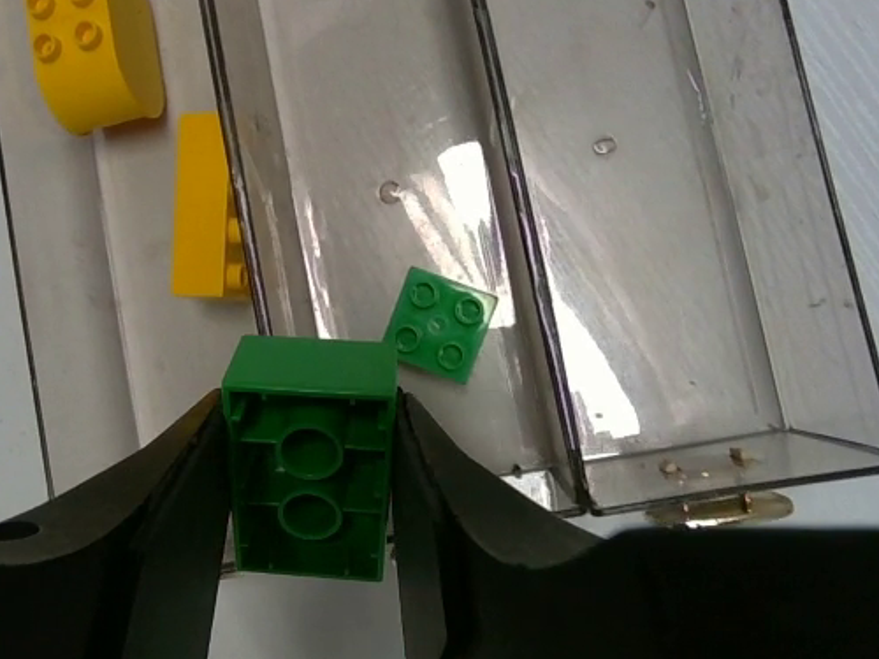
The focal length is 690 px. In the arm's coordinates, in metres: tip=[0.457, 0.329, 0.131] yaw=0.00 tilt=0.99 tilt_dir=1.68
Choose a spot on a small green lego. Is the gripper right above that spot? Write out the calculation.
Small green lego: at (442, 317)
Spot straight below the gripper: (314, 408)
Error right in the picture ~ 0.025 m
Error up in the picture ~ 0.029 m
Picture right, in the arm's axes = (cos(yaw), sin(yaw)) = (cos(0.00), sin(0.00)) = (1.000, 0.000)
Picture up, in the arm's axes = (-sin(yaw), cos(yaw)) = (0.000, 1.000)
Move = error right * picture right + error up * picture up = 0.025 * (1.000, 0.000) + 0.029 * (0.000, 1.000) = (0.025, 0.029) m
New position = tip + move = (0.457, 0.329) + (0.025, 0.029) = (0.482, 0.358) m
Length of the move = sqrt(0.025**2 + 0.029**2) = 0.038 m
Lined up (within 0.02 m)? 0.038 >= 0.02, so no
